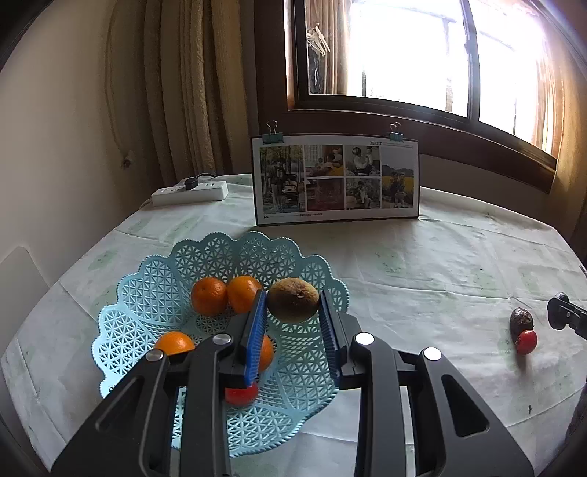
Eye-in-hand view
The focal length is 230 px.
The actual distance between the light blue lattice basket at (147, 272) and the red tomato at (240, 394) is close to 155 mm.
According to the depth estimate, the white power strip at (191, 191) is 447 mm from the camera.
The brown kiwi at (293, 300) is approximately 27 mm in width.
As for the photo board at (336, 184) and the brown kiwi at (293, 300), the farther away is the photo board.
